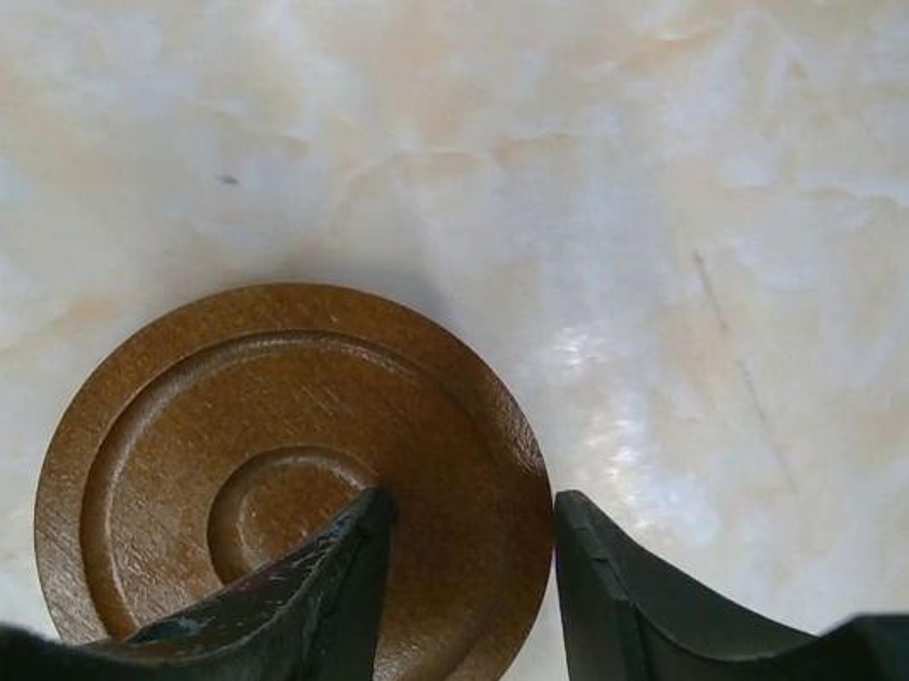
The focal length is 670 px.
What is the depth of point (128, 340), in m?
0.139
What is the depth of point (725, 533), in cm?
16.8
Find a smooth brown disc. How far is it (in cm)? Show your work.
Pixel: (246, 413)
Edges: (70, 407), (541, 596)
Apparent size = sqrt((541 - 70)^2 + (596 - 407)^2) = 508 px
Actual size ≈ 10.9 cm
Distance = focal length * actual size / apparent size = 670 * 10.9 / 508 = 14.4 cm
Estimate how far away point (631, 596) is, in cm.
8.6
